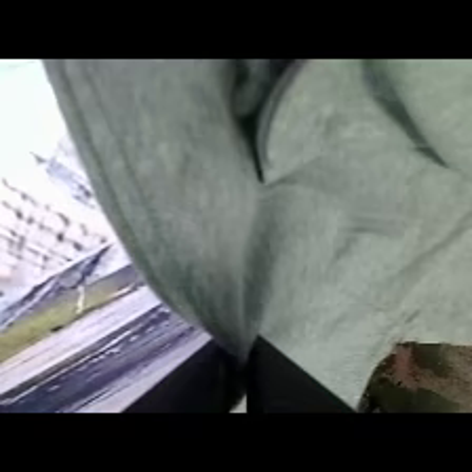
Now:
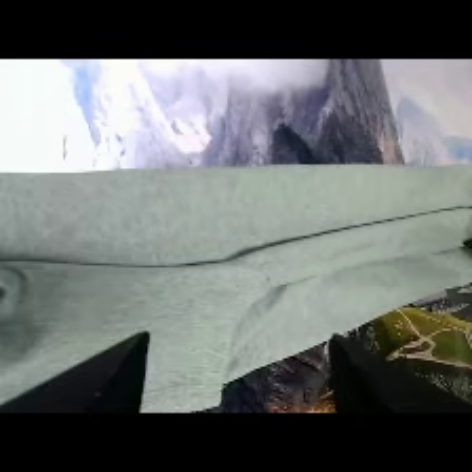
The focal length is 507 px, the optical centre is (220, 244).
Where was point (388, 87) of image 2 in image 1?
out of view
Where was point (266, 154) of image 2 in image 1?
out of view
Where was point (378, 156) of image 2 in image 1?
out of view
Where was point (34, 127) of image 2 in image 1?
out of view
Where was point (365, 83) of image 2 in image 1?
out of view
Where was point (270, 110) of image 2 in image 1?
out of view
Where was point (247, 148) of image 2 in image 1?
out of view
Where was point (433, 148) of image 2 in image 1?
out of view
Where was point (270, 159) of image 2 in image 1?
out of view
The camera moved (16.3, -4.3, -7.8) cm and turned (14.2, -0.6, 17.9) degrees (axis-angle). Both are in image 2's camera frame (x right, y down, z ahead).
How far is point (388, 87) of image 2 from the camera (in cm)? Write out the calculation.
Same point in image 1: out of view, so can't triangulate
Depth by eye ≈ 61.8 cm
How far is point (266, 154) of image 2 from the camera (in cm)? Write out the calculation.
Same point in image 1: out of view, so can't triangulate
Depth by eye ≈ 49.3 cm
